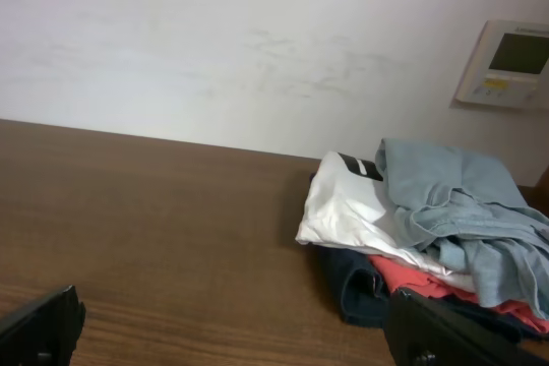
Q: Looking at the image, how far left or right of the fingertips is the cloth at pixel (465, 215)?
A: 20.4 centimeters to the right, roughly.
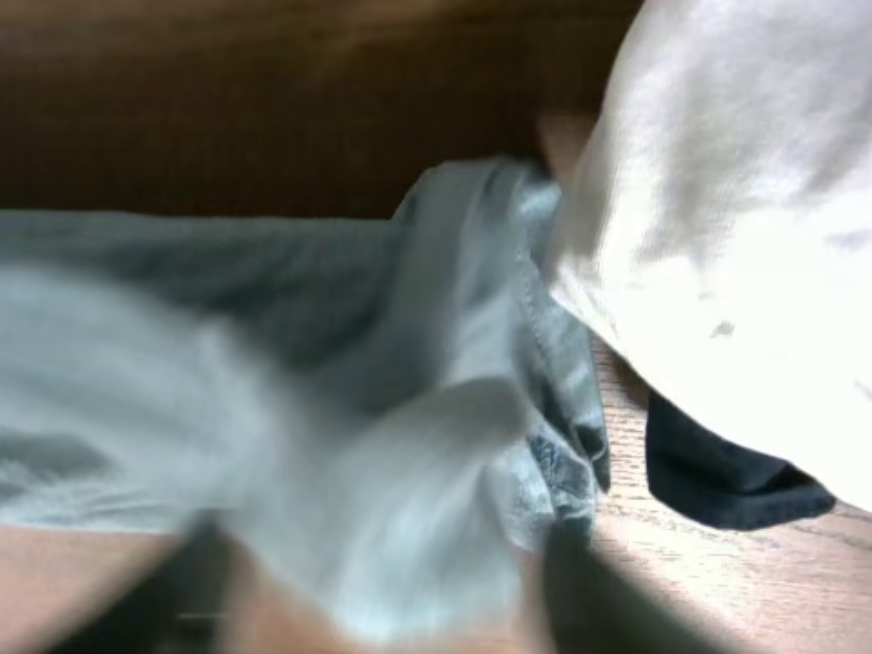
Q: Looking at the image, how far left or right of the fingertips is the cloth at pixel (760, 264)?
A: 5.7 centimeters to the right, roughly.
